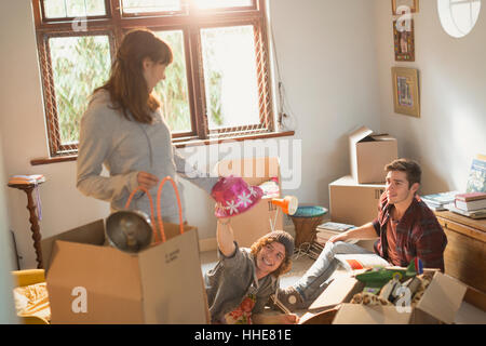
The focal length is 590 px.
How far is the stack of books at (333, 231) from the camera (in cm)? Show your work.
Edges: (319, 243), (354, 225)
Actual span: about 27.9 cm
Span in the image = sqrt((354 - 319)^2 + (243 - 225)^2) = 39 px
Depth = focal length * actual span / span in the image = 590 * 27.9 / 39 = 422.1 cm
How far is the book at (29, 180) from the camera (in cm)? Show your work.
Edges: (9, 179), (45, 179)
Actual span: about 25.8 cm
Span in the image = 45 - 9 = 36 px
Depth = focal length * actual span / span in the image = 590 * 25.8 / 36 = 422.8 cm
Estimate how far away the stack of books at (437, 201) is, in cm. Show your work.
Edges: (421, 198), (457, 193)
Actual span: about 23.3 cm
Span in the image = sqrt((457 - 421)^2 + (198 - 193)^2) = 36 px
Depth = focal length * actual span / span in the image = 590 * 23.3 / 36 = 381.9 cm
